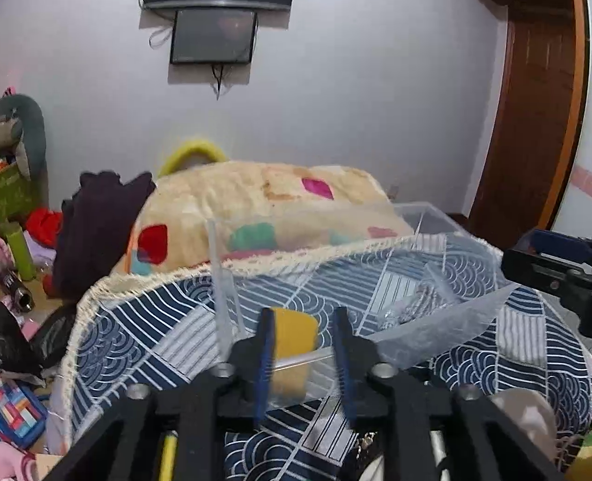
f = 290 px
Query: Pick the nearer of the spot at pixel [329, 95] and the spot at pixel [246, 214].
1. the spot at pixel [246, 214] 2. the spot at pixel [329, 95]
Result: 1
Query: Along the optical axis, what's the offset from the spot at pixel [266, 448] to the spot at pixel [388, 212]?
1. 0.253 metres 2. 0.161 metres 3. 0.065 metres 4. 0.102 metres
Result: 2
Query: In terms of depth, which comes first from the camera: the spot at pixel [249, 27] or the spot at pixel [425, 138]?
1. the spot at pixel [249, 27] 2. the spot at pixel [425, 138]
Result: 1
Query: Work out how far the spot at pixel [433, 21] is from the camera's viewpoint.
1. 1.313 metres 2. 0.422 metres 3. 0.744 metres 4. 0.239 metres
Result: 1
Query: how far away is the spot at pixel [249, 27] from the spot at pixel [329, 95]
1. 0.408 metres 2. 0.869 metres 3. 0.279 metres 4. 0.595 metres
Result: 4
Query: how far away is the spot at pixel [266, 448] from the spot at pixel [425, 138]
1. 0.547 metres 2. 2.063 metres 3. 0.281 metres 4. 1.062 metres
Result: 2
